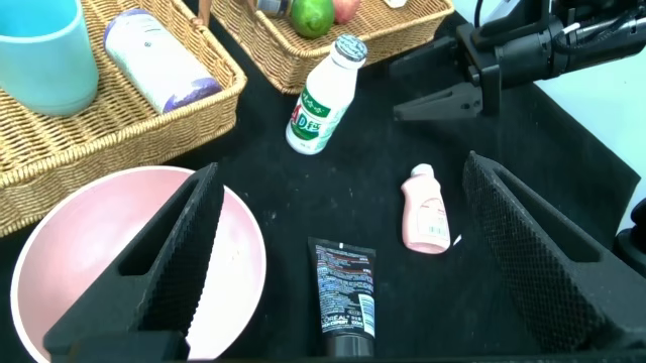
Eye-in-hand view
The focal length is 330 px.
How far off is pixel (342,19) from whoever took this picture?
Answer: I'd estimate 0.523 meters.
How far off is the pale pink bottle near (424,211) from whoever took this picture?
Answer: I'd estimate 0.371 meters.
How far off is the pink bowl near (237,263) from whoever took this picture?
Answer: I'd estimate 0.272 meters.
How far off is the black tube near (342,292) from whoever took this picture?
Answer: I'd estimate 0.291 meters.
